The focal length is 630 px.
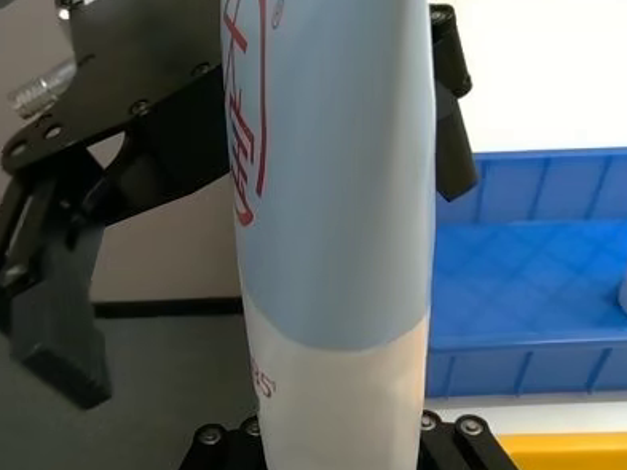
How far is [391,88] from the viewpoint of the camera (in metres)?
0.083

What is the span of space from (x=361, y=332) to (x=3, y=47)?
0.924 m

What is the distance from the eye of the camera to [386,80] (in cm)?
8.2

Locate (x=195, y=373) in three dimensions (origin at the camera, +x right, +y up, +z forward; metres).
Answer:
(-0.233, -0.275, 1.222)

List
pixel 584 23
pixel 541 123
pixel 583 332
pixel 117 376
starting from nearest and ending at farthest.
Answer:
pixel 583 332 → pixel 541 123 → pixel 584 23 → pixel 117 376

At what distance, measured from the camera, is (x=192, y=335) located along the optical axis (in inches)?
50.64

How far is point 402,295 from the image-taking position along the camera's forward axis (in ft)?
0.333

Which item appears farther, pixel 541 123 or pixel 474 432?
pixel 541 123

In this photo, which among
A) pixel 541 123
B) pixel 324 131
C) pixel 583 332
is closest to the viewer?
pixel 324 131

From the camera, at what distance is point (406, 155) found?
88 mm

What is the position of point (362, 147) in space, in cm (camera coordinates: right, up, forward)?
(0.7, 1.2, 8.5)

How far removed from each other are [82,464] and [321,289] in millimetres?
1163

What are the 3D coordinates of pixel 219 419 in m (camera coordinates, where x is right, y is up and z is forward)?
(-0.176, -0.346, 1.149)

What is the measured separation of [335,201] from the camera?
0.090 meters

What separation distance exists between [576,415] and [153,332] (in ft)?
3.425

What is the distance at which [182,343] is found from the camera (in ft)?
4.187

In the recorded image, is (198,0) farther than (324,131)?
Yes

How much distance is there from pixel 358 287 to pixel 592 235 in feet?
1.490

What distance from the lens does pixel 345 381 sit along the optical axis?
0.108m

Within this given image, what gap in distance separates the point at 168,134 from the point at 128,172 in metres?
0.018

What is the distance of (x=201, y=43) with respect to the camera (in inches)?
6.09

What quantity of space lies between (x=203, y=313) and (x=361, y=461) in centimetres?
123.3

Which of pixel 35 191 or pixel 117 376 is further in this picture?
pixel 117 376
